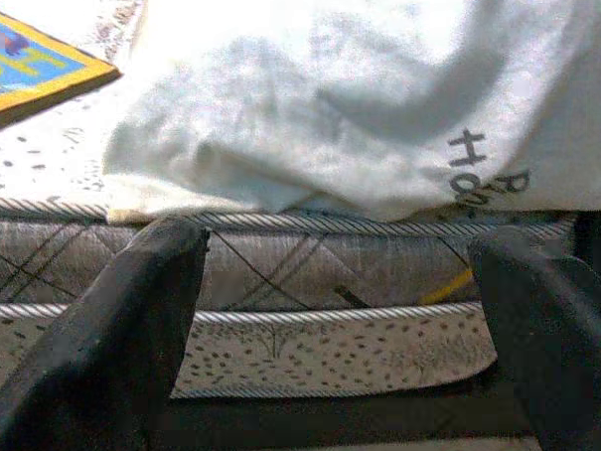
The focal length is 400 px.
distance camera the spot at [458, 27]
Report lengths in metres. Somewhere near 0.180 metres.
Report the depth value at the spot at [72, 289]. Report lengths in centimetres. 24.8 centimetres from the camera.
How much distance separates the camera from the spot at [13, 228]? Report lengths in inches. I'd say 9.1 inches.
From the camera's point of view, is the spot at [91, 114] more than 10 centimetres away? Yes.
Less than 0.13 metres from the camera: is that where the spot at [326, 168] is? No.
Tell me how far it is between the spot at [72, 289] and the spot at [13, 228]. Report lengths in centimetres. Just about 4.7 centimetres.
